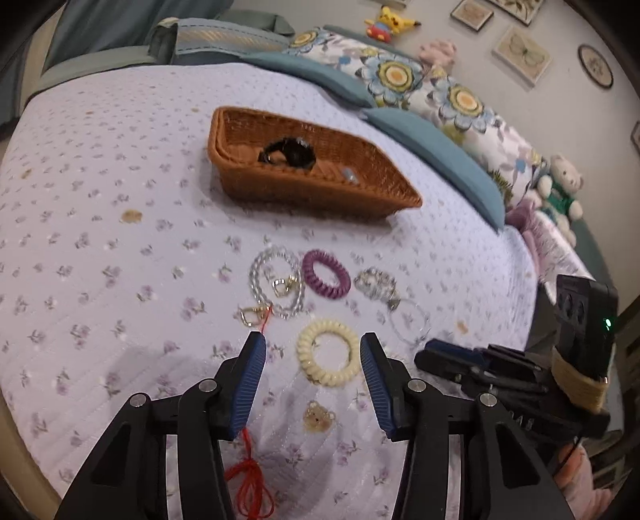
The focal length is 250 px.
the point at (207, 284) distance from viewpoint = 17.6 centimeters
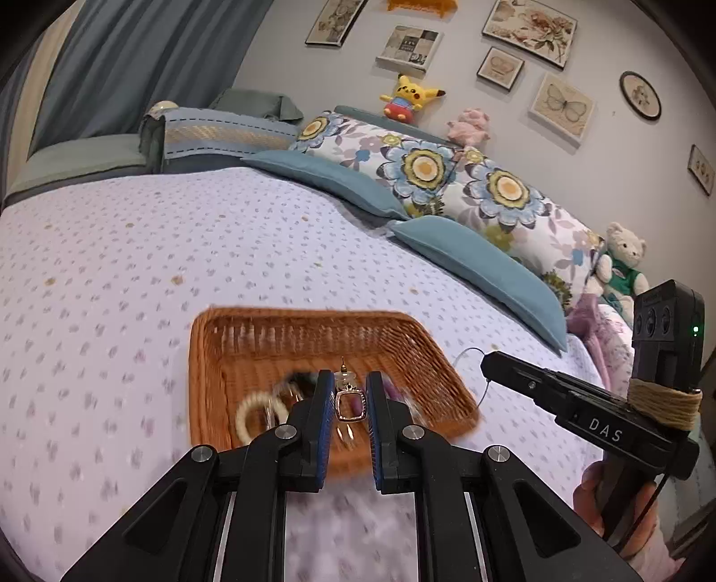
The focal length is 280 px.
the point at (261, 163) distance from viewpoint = 90.2 centimeters
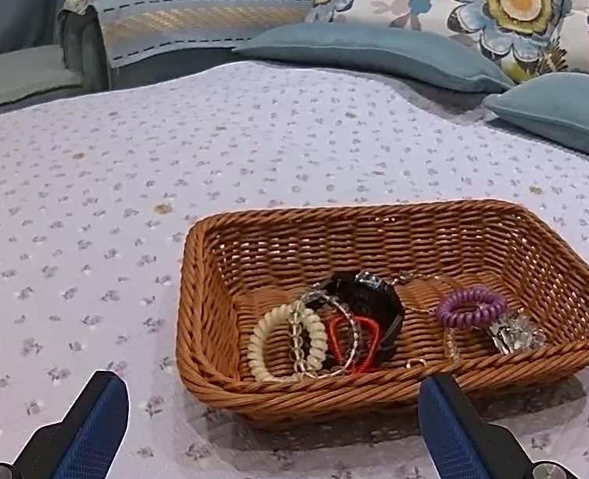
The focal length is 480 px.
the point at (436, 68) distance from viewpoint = 78.8 centimeters
